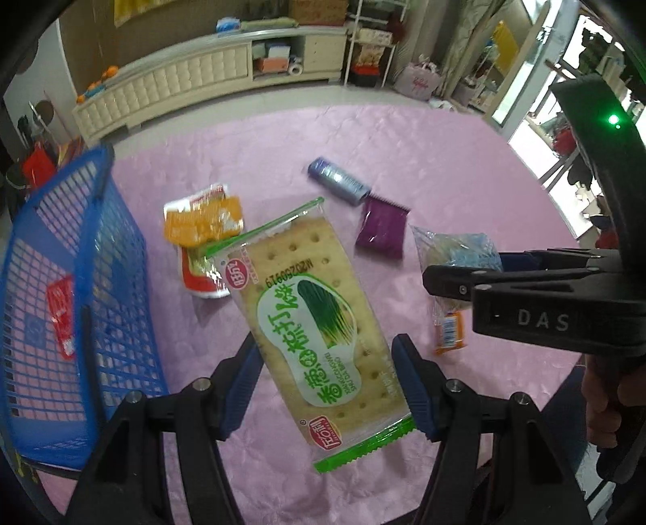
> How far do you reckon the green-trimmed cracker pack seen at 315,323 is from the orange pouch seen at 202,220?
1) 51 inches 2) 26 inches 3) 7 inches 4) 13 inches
3
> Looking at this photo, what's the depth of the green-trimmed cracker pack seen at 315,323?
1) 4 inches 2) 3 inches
1
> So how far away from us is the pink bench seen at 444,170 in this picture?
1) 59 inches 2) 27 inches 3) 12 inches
3
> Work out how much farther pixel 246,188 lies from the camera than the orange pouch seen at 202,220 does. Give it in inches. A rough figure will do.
2 inches.
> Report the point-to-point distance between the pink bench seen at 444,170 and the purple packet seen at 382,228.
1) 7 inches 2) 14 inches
1
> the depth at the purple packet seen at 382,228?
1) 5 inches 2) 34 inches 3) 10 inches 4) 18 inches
3
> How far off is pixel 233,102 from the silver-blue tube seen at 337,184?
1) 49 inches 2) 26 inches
1
